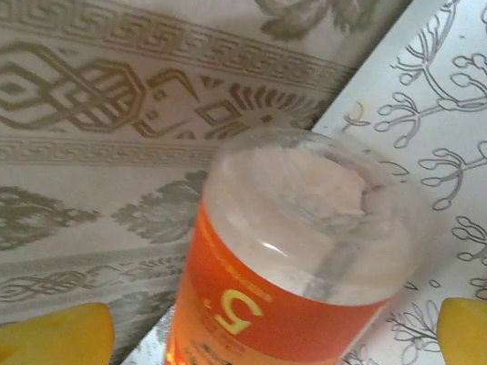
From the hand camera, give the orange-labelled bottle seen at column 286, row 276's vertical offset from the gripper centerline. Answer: 0.024 meters up
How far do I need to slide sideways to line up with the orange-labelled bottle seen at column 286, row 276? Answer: 0.002 meters to the right
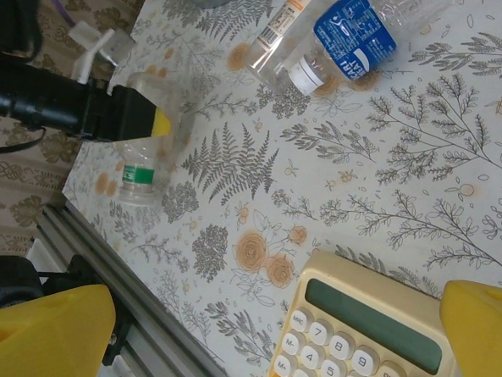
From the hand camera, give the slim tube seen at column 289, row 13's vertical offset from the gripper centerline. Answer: 0.077 meters up
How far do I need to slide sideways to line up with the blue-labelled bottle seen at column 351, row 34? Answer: 0.064 meters to the right
